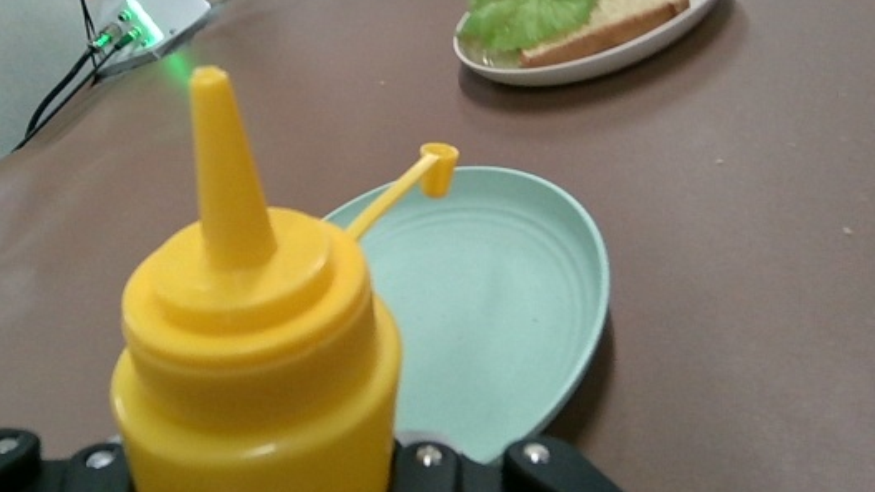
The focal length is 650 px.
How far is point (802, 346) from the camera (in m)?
0.23
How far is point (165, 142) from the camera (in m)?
0.71
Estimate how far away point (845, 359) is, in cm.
22.5
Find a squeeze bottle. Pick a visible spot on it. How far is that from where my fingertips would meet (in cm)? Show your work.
Where the fingertips would meet: pixel (306, 405), depth: about 16.4 cm
Squeeze bottle: pixel (253, 401), depth: about 8.8 cm
Ahead = object depth - fingertip depth = 8.8 - 16.4 = -7.6 cm
Right of the fingertips: about -0.2 cm
Down from the fingertips: about -2.8 cm
Distance = sqrt(ahead^2 + right^2 + down^2) = sqrt((-7.6)^2 + (-0.2)^2 + (-2.8)^2) = 8.1 cm
